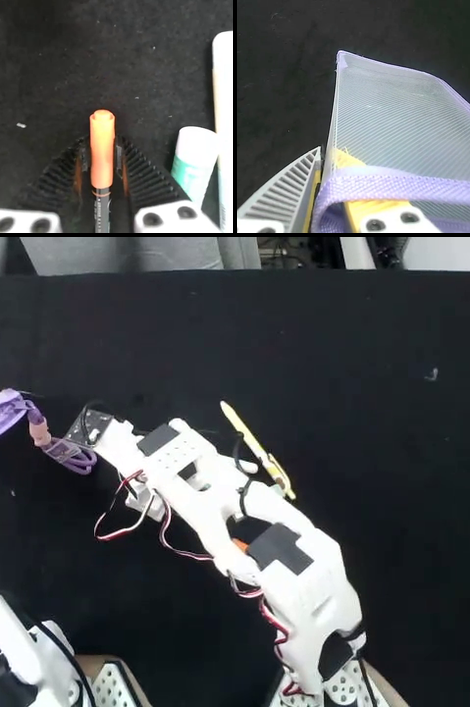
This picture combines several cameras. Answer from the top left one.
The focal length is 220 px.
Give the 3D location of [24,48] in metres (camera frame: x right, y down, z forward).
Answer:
(-0.043, -0.032, 0.103)

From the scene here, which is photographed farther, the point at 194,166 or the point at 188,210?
the point at 194,166

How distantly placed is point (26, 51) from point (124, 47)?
1.83 inches

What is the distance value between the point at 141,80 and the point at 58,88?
4.2 centimetres

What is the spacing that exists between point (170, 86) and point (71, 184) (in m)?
0.07

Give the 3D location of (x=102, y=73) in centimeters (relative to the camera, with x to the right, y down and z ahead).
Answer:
(-0.7, -2.1, 10.8)

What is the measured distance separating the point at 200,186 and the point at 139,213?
57 mm

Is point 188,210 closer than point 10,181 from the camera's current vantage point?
Yes

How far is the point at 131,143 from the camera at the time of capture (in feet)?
0.39

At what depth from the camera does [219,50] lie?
0.10 meters

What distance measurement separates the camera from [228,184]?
5.06 inches

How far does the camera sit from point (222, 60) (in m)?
0.10

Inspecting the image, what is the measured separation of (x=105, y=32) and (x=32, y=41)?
0.03 m

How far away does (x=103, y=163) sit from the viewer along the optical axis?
119mm

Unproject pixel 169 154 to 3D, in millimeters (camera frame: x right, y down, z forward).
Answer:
(31, 22, 127)

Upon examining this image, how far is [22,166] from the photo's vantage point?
0.13 m

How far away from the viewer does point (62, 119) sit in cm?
11.7

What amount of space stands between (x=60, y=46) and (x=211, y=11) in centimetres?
7.1

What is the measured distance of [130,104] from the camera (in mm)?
114

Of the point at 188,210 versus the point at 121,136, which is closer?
the point at 188,210

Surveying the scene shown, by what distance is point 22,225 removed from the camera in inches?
2.81
